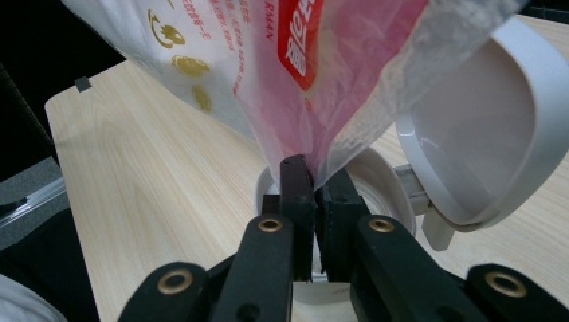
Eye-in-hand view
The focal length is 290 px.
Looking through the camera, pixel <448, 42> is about 5.6 centimetres away.
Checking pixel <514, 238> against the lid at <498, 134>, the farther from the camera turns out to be pixel <514, 238>.
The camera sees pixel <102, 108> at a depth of 43.5 centimetres.
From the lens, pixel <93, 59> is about 96.6 centimetres away.
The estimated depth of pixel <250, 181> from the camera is 29.5 centimetres.
